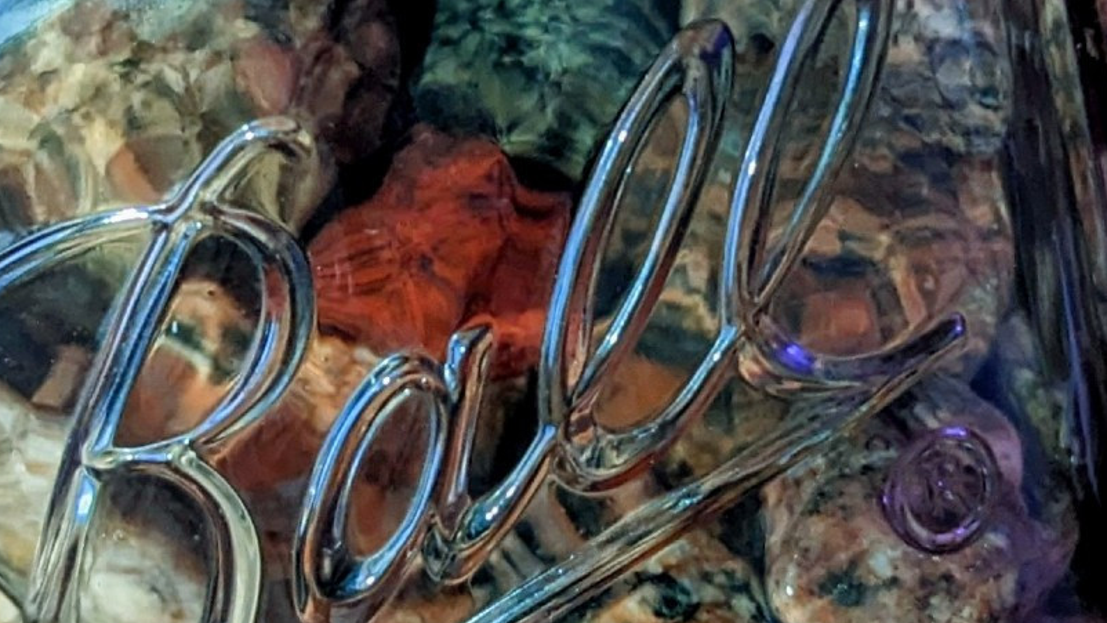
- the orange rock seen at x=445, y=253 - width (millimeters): 14
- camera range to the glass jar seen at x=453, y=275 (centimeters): 18.1
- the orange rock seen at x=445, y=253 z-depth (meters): 0.181
